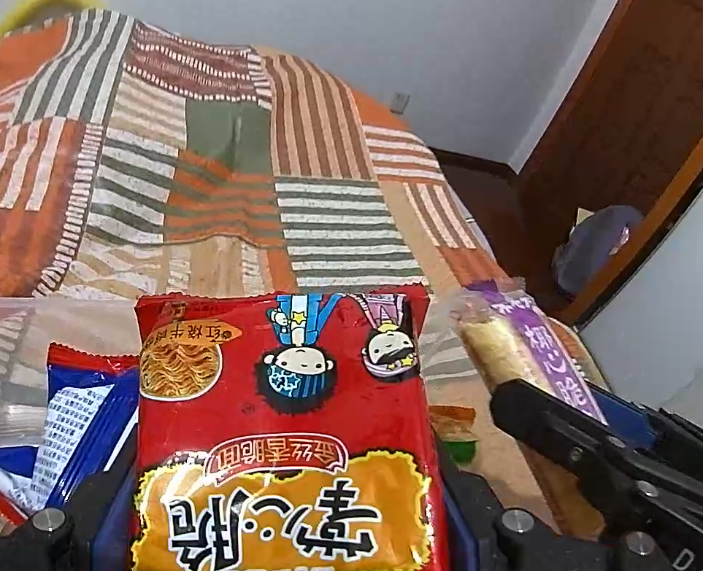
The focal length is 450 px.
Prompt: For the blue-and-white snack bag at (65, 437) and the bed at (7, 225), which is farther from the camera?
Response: bed

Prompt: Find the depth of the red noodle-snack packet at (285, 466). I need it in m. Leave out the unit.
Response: 0.082

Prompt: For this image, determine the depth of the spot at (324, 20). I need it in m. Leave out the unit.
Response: 1.297

